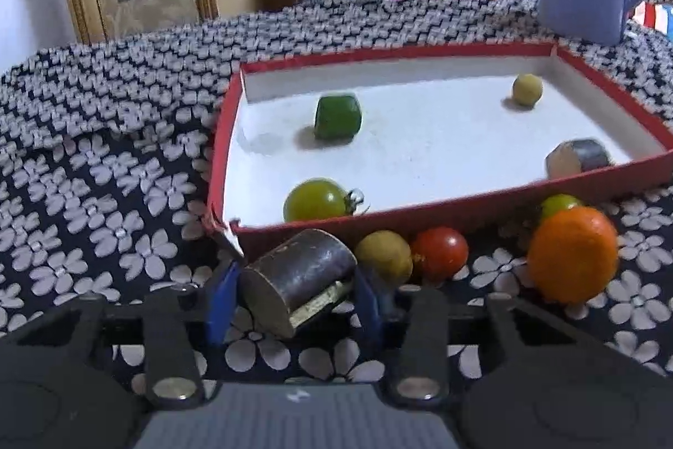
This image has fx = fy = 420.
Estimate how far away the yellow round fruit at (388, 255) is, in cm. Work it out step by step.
Actual span ≈ 2.7 cm
Edge pixels: (365, 237), (411, 273)
Apparent span = sqrt((411 - 365)^2 + (273 - 237)^2) = 58 px
Depth = focal length * actual span / apparent span = 420 * 2.7 / 58 = 19.6 cm
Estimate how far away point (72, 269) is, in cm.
20.8
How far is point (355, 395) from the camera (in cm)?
6.0
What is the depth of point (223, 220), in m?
0.201
